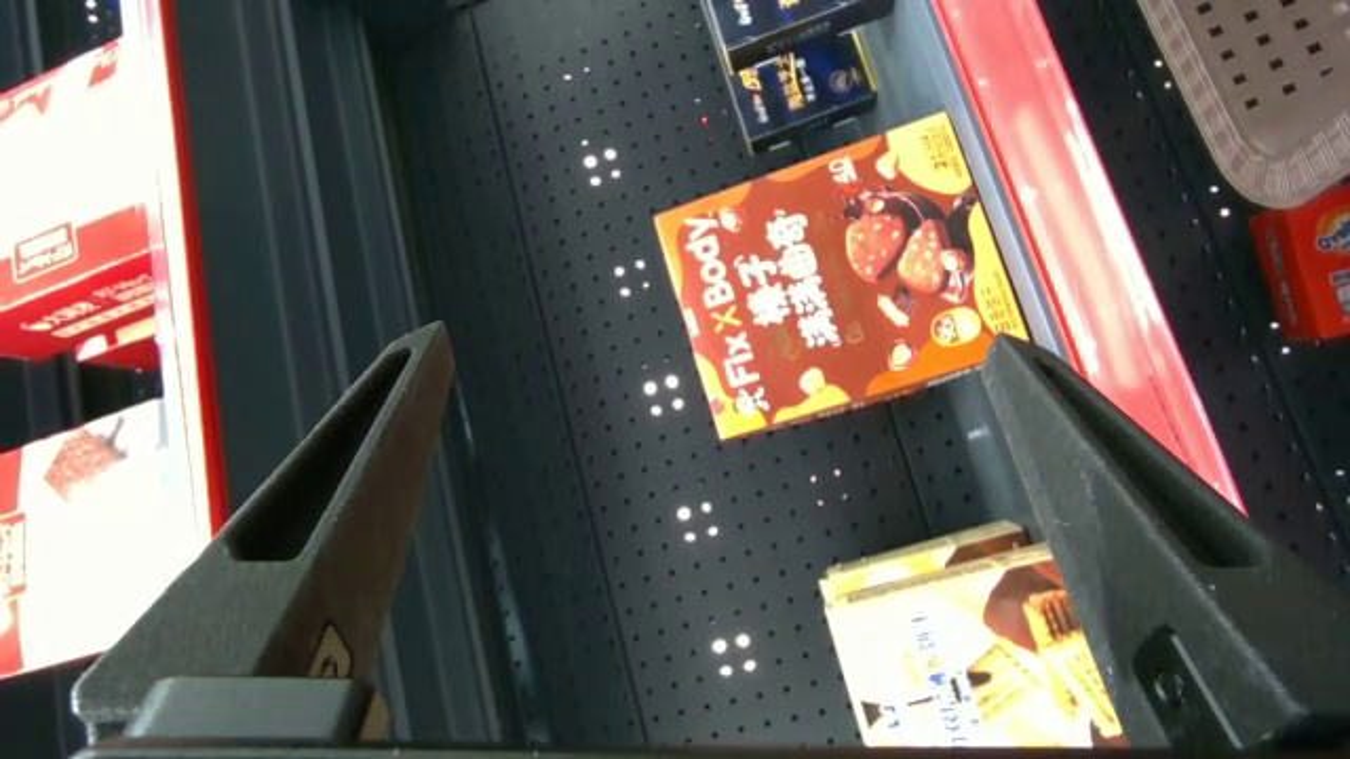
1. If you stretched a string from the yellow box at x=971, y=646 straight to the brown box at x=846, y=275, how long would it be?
Approx. 20.5 centimetres.
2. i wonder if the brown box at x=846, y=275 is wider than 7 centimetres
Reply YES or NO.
YES.
